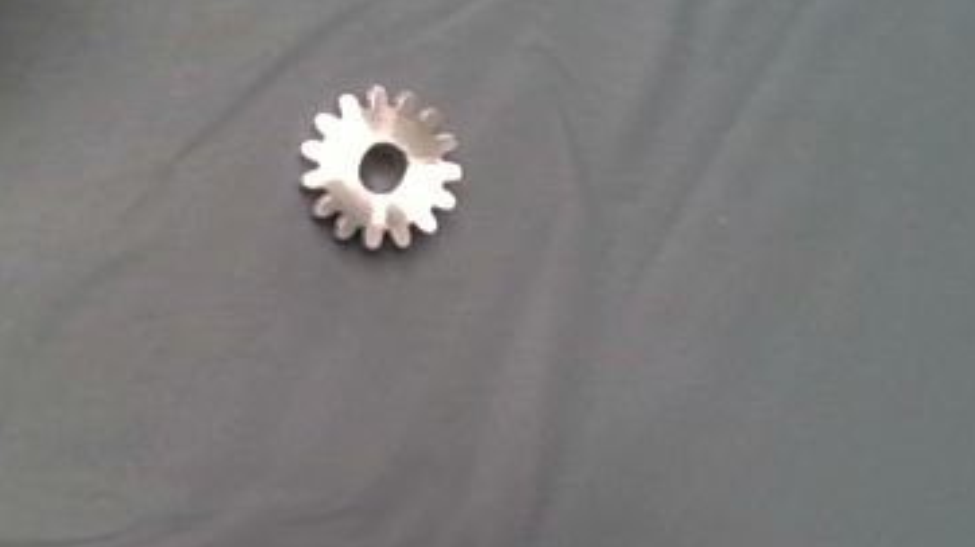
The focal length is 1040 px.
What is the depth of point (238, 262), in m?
0.35
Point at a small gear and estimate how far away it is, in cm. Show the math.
Position in the image: (391, 130)
Endpoints: (382, 87), (382, 246)
Span in pixels = 246 - 87 = 159 px
Actual span: about 5.1 cm
Distance from the camera = focal length * actual span / span in pixels = 1040 * 5.1 / 159 = 33.4 cm
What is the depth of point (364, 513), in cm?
36.8
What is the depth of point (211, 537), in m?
0.36
